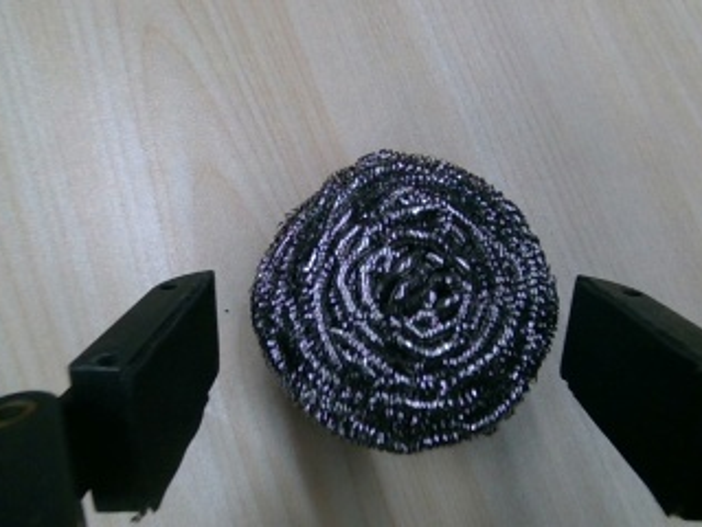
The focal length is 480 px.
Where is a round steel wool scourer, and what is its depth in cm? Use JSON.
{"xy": [404, 295], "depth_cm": 9.1}
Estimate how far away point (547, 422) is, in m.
0.121
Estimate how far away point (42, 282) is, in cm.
12.5
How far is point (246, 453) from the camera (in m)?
0.121
